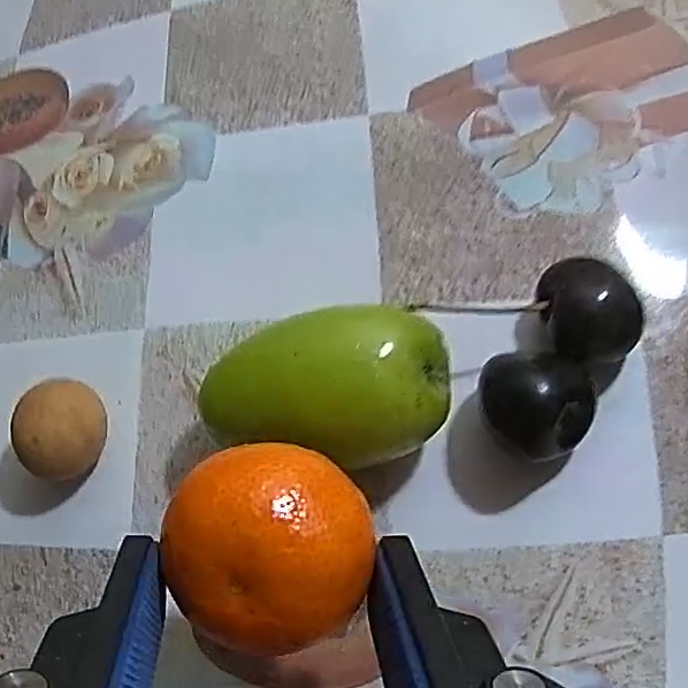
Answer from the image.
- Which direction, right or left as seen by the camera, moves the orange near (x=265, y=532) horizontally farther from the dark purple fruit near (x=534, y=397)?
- left
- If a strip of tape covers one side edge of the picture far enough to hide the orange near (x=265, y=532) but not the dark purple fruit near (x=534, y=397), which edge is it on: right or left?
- left
